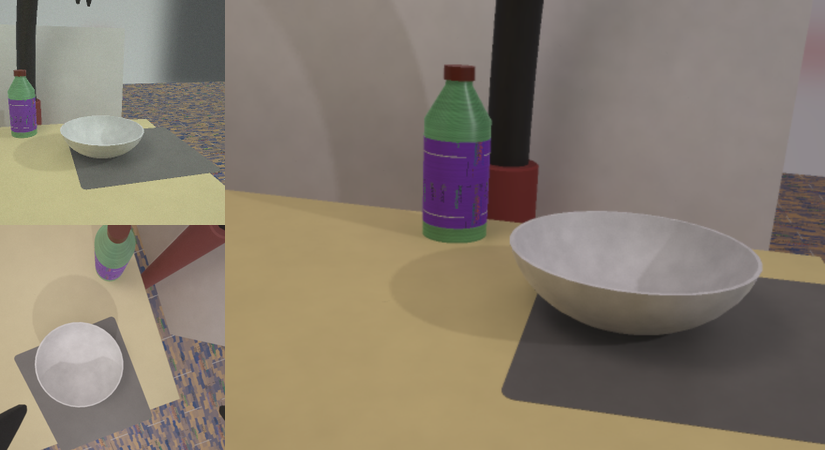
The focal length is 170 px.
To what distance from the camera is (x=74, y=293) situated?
15.32 inches

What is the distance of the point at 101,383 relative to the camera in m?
0.40

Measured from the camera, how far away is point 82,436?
431 millimetres

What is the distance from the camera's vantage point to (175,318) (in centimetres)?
103.2

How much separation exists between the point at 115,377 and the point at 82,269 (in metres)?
0.26

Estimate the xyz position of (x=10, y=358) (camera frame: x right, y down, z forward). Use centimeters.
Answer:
(-24.8, 5.0, 39.2)

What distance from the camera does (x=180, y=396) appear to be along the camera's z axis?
1.26 meters

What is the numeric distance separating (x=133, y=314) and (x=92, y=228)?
0.21 m

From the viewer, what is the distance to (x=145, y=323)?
41.2cm

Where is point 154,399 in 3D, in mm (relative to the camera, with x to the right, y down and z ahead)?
(110, 164, 438)

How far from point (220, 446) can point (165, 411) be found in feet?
1.86

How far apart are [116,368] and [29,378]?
0.22 m

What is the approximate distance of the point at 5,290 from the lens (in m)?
0.37

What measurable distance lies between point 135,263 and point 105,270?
0.12 meters

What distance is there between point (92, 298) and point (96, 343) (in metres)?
0.11

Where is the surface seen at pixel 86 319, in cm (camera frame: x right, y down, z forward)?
(-6.3, -4.2, 39.8)

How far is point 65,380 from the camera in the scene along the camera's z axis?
1.306 ft

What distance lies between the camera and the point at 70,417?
1.385 feet
